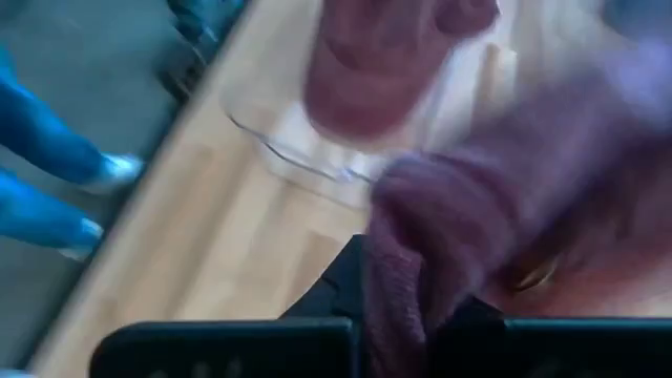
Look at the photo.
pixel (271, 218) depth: 35cm
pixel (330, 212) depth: 36cm
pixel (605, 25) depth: 49cm
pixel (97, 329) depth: 31cm
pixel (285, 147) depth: 38cm
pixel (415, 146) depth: 39cm
